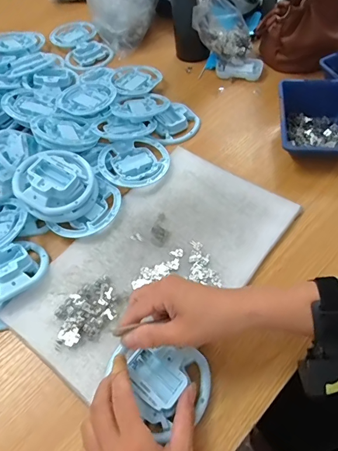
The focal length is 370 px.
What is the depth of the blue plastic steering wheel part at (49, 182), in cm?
50.1
